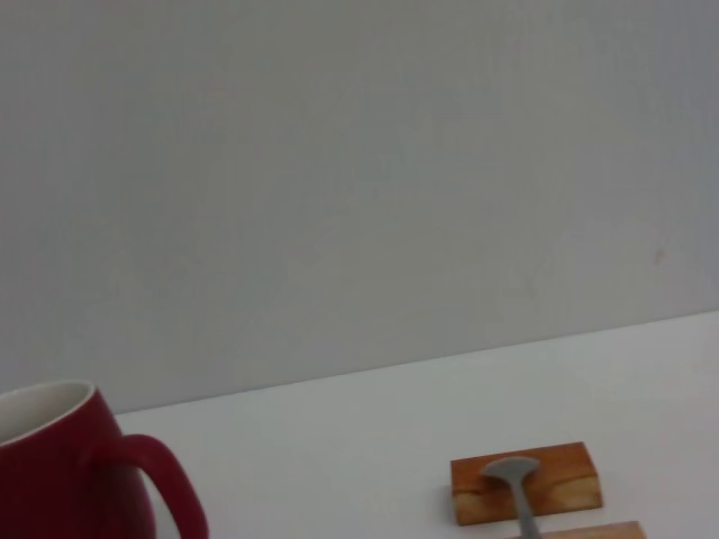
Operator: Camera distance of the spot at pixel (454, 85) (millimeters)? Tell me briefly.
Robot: The spot at pixel (454, 85) has a depth from the camera of 436 mm.
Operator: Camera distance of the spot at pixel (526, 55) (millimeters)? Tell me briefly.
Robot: The spot at pixel (526, 55) has a depth from the camera of 429 mm.
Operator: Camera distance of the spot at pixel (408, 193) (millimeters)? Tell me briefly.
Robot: The spot at pixel (408, 193) has a depth from the camera of 458 mm.
